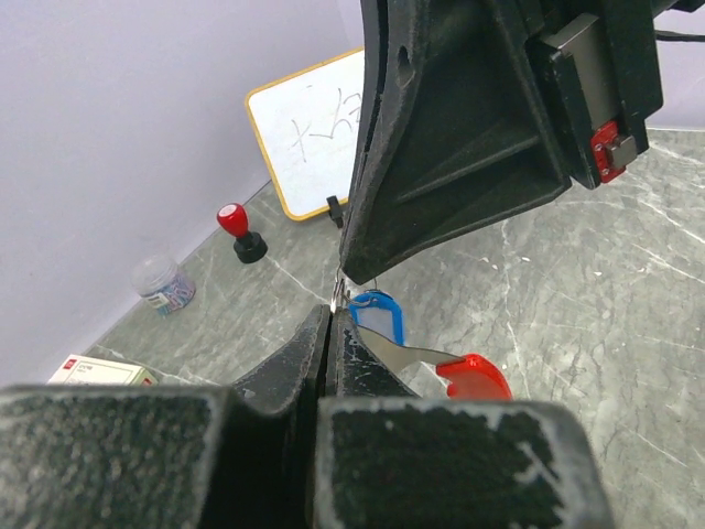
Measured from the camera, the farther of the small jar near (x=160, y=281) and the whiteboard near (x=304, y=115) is the whiteboard.
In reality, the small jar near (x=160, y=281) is 7.6 centimeters wide.
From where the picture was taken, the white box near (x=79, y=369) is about 46.2 centimeters away.
